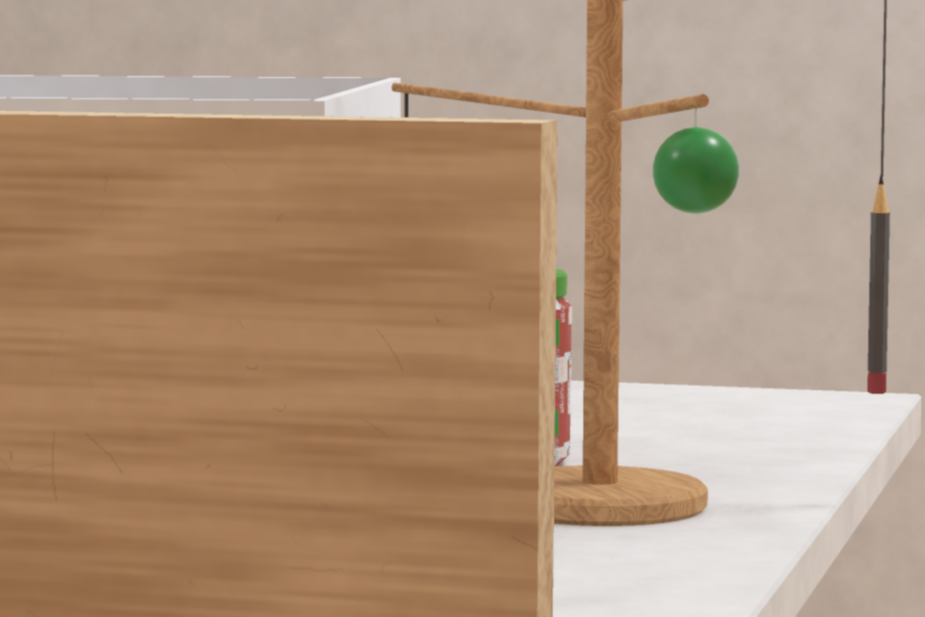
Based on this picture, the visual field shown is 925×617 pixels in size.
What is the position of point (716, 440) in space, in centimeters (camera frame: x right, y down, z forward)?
(15.6, 8.1, 177.3)

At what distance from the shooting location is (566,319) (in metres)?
1.658

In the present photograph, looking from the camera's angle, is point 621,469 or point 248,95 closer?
point 621,469

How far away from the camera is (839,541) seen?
1.563 m

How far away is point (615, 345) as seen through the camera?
1.521m

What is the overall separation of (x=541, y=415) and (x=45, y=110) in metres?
0.640

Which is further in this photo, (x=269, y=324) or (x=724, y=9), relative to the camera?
(x=724, y=9)

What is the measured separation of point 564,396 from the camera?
166.1 cm

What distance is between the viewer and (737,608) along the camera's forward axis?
1285 millimetres

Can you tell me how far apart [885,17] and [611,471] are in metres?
0.280

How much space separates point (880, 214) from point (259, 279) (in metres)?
0.766

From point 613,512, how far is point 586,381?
0.265 ft

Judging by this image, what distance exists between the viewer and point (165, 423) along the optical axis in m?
0.832

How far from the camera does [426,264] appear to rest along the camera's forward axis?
0.808m

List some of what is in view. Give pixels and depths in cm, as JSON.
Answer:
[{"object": "pencil", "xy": [879, 293], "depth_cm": 153.7}]

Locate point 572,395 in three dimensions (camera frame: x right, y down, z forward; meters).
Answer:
(0.075, 0.059, 1.966)

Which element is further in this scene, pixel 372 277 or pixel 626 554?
pixel 626 554

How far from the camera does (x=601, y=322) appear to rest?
1517 mm
